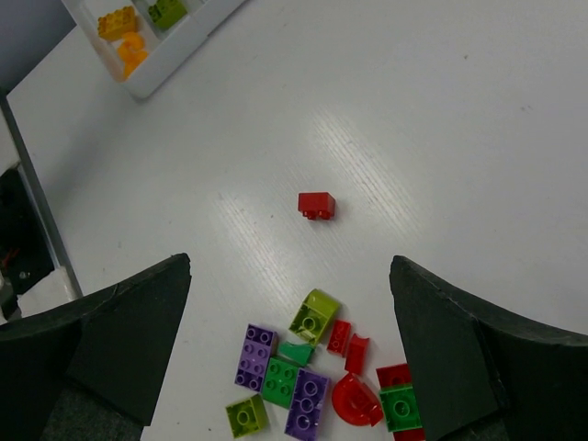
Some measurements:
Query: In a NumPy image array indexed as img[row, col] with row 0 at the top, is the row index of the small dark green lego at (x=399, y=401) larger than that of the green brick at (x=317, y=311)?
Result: yes
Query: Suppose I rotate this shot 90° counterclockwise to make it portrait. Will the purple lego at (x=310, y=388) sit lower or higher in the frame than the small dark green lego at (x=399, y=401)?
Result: lower
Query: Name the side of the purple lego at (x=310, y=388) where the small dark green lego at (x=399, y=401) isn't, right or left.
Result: left
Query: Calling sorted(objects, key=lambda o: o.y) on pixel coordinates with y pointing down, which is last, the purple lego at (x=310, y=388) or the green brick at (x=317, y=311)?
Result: the purple lego
